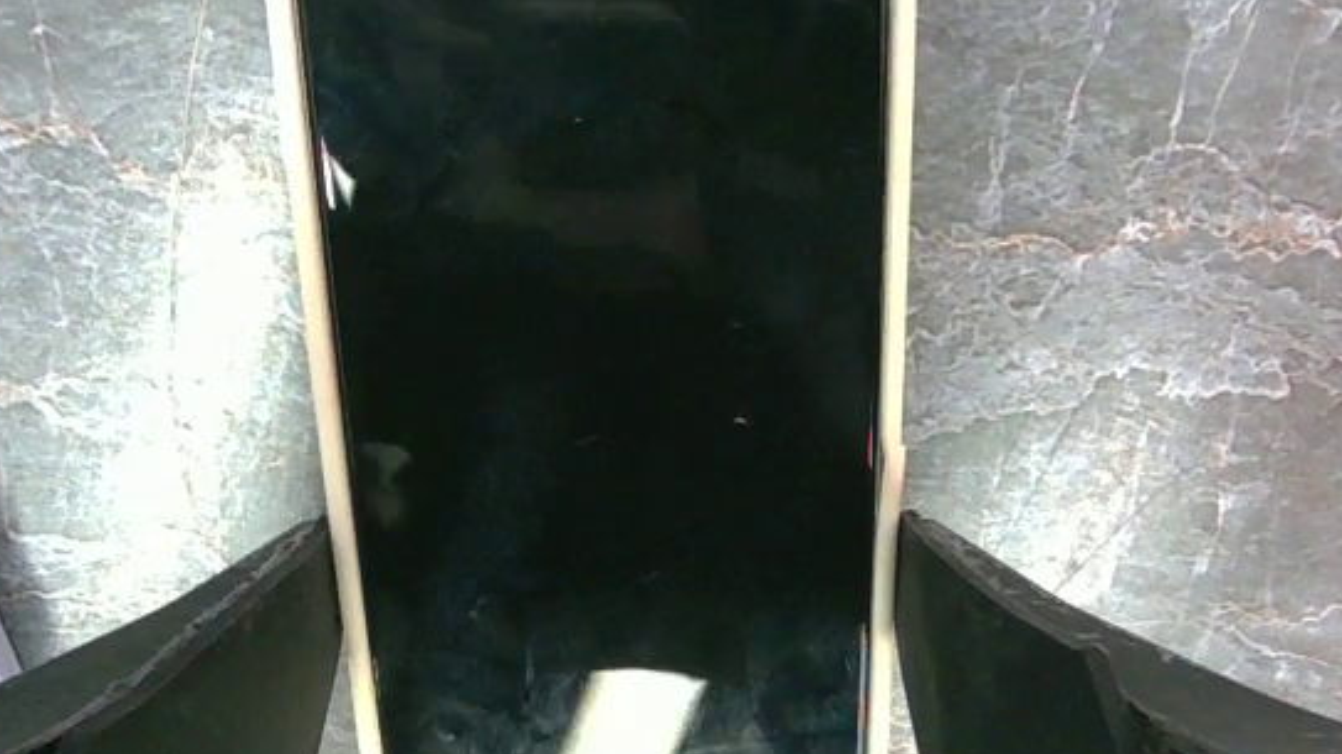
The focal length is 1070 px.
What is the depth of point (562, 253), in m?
0.135
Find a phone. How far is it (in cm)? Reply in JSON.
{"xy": [589, 3], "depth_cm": 12.7}
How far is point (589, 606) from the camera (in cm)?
14.8
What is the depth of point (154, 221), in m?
0.138
